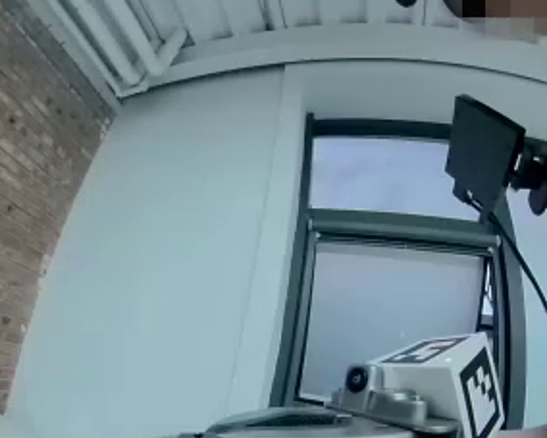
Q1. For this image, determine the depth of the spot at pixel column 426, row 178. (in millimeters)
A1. About 1519 millimeters

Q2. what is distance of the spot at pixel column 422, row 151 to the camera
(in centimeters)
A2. About 161.4 centimeters

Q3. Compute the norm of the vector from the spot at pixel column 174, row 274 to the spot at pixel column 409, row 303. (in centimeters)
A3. About 97.8 centimeters

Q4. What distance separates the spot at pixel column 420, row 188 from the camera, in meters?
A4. About 1.491 meters

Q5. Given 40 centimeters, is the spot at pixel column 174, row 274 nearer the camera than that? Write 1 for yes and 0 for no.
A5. 0

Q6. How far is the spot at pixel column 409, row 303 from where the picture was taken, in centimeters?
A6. About 120.2 centimeters

